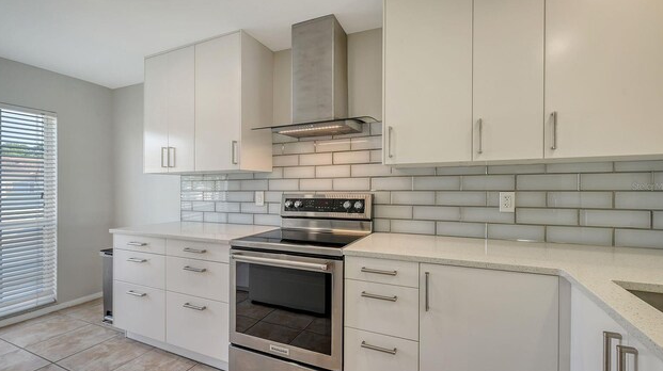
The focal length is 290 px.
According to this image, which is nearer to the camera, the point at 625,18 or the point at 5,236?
the point at 625,18

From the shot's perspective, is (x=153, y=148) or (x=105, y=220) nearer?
(x=153, y=148)

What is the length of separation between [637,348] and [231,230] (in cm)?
216

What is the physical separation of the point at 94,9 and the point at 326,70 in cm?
156

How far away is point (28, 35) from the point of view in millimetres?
2191

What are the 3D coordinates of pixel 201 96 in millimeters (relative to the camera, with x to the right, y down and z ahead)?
(-1044, -713, 2286)

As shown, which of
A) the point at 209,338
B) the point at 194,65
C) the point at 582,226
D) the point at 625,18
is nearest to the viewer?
the point at 625,18

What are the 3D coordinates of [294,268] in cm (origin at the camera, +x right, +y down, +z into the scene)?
(-21, 47, 161)

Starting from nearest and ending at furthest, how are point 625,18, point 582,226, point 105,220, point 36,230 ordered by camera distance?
point 625,18, point 582,226, point 36,230, point 105,220

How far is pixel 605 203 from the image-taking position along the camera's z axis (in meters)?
1.57

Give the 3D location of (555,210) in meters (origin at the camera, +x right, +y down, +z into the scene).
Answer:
(1.30, 0.15, 1.66)

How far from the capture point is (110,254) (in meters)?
2.53

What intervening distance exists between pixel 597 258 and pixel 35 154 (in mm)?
4448

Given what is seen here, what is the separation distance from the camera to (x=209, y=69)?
7.37 feet

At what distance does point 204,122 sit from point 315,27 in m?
1.12

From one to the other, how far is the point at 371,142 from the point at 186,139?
4.98 ft

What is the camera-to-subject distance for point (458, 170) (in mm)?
1869

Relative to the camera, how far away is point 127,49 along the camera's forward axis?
2423 millimetres

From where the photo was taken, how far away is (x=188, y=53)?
234 centimetres

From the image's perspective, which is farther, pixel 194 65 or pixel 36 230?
pixel 36 230

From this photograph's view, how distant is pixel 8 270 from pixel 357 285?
334cm

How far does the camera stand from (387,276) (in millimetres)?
1445

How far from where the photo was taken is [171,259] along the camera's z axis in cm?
205
